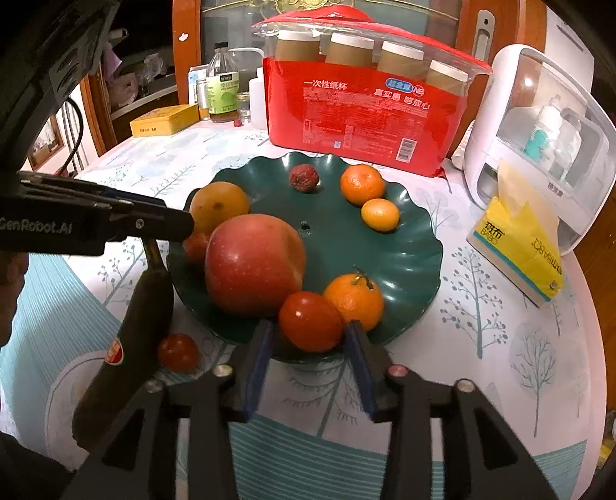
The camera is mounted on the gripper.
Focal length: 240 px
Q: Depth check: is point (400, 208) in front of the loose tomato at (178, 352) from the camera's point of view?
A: no
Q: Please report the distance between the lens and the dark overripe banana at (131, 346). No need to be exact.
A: about 11cm
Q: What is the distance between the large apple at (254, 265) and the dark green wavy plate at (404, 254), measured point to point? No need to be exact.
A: about 14cm
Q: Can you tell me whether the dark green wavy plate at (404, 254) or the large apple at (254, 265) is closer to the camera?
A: the large apple
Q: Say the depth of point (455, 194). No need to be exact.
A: about 30cm
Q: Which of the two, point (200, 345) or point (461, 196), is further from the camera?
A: point (461, 196)
